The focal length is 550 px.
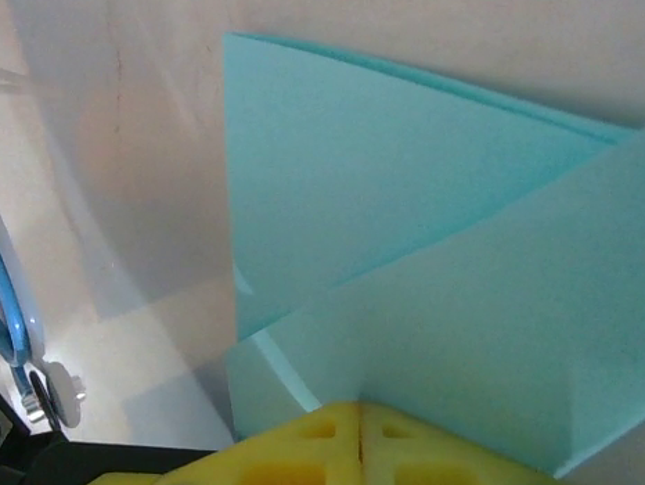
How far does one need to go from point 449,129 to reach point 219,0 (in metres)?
0.05

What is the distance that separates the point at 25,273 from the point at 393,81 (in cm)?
31.0

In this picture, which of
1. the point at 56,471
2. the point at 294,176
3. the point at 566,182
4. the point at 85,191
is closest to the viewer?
the point at 566,182

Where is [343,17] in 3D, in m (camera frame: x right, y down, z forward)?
(0.003, -0.030, 0.071)

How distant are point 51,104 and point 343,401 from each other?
14.7 cm

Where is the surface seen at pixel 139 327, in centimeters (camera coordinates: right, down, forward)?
(-5.9, 2.8, 18.1)

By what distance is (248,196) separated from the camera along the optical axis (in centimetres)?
9.9

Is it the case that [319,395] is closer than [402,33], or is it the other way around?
[402,33]

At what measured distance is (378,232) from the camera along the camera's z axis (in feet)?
0.25

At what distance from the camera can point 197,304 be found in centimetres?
13.6

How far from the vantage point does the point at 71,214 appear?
20.5cm

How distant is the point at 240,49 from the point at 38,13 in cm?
11.3

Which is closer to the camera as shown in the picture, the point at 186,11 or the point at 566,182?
the point at 566,182

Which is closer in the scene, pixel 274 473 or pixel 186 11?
pixel 274 473

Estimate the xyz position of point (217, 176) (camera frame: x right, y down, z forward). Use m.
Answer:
(-0.021, -0.013, 0.109)

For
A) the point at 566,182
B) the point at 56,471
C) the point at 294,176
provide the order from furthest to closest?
1. the point at 56,471
2. the point at 294,176
3. the point at 566,182

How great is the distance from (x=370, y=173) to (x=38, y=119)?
172mm

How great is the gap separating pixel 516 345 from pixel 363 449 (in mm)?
26

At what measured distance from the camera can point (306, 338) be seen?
0.10m

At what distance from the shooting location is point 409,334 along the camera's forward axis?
0.08 meters

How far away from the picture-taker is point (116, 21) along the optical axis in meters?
0.13

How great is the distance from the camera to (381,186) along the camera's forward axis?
2.89 inches

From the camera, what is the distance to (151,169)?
0.14 meters
